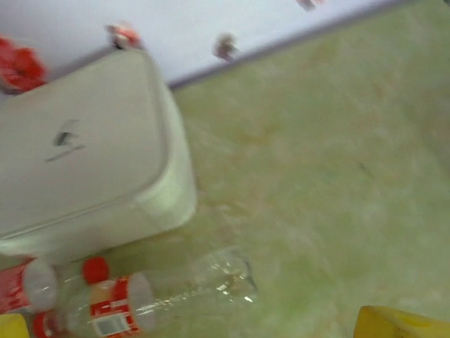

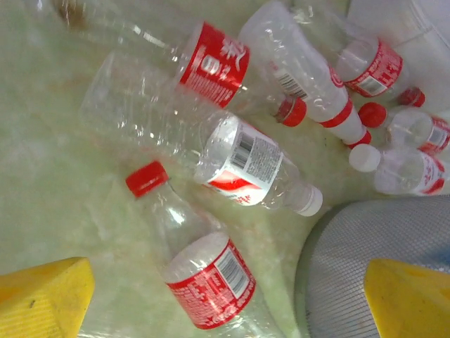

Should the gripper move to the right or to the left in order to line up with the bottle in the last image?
Left
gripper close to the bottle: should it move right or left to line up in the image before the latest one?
Left
